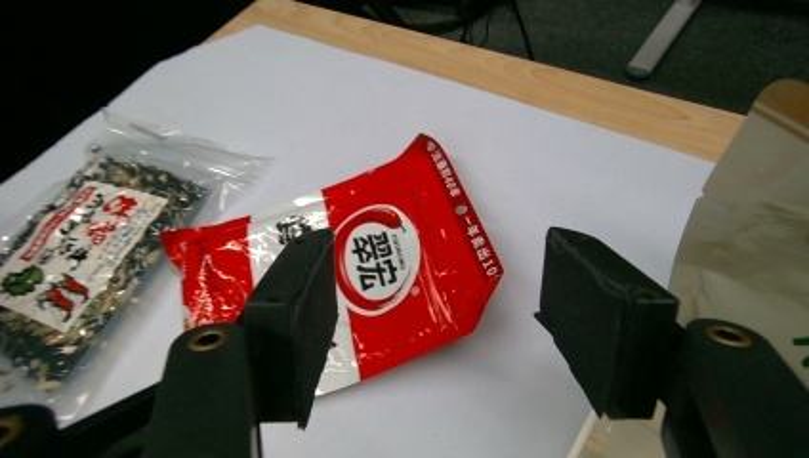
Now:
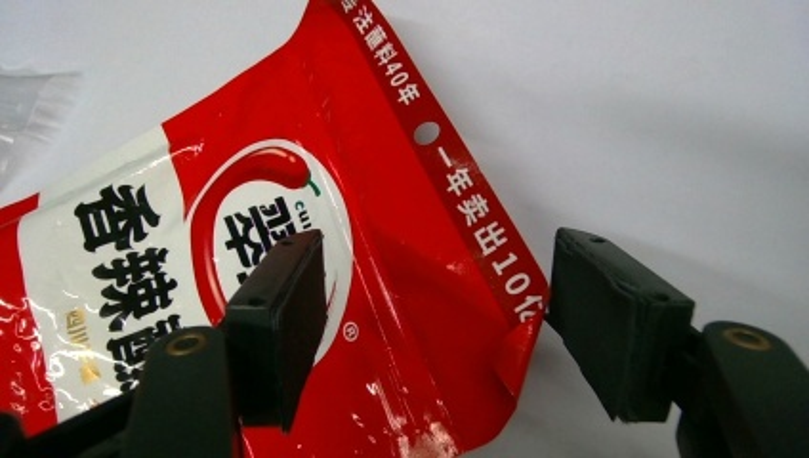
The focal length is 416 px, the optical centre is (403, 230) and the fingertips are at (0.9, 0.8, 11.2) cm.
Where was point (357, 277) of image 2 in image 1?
[421, 268]
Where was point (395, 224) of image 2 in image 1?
[442, 247]
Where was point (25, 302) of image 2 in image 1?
[247, 266]
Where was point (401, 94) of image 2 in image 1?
[451, 191]
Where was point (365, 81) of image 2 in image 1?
[433, 183]
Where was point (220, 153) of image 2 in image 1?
[352, 207]
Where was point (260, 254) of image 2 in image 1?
[369, 257]
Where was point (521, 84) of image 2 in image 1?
[510, 195]
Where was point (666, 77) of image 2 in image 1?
[579, 201]
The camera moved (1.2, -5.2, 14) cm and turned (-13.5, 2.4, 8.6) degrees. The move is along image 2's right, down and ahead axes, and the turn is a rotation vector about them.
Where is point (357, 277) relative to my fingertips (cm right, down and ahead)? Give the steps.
In image 1: (421, 268)
Lens distortion: small
With the camera's turn undone = (421, 268) rotated by (13.5, -2.4, -8.6) degrees = (402, 168)
Parallax in y = 168 − 277 = -109 px
Pixels from centre = 168 − 230 = -62 px
Depth = (focal length × move down − pixels from centre × move ahead) / parallax = (416 × (-5.2) − (-62) × 14) / (-109) = (-2163.2 − (-868)) / (-109) = -1295.2 / (-109) = 11.9 cm
Right of the camera = (x − centre x) × depth / focal length = (357 − 403) × 11.9 / 416 = -1.3 cm
Down from the camera = (y − centre y) × depth / focal length = (277 − 230) × 11.9 / 416 = 1.3 cm
From the fingertips = (right, down, depth) − fingertips = (-1.3, 1.3, 11.9) − (0.9, 0.8, 11.2) = (-2.2, 0.5, 0.7) cm
If I closed now, would that point be between the fingertips? maybe
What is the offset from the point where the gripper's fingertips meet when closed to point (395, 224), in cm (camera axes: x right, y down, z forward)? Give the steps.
In image 1: (442, 247)
Lens distortion: small
With the camera's turn undone = (442, 247) rotated by (13.5, -2.4, -8.6) degrees = (420, 144)
Parallax in y = 144 − 224 = -80 px
Pixels from centre = 144 − 230 = -86 px
Depth = (focal length × move down − pixels from centre × move ahead) / parallax = (416 × (-5.2) − (-86) × 14) / (-80) = (-2163.2 − (-1204)) / (-80) = -959.2 / (-80) = 12.0 cm
Right of the camera = (x − centre x) × depth / focal length = (395 − 403) × 12.0 / 416 = -0.2 cm
Down from the camera = (y − centre y) × depth / focal length = (224 − 230) × 12.0 / 416 = -0.2 cm
From the fingertips = (right, down, depth) − fingertips = (-0.2, -0.2, 12.0) − (0.9, 0.8, 11.2) = (-1.1, -1.0, 0.8) cm
If I closed now, would that point be between the fingertips? maybe
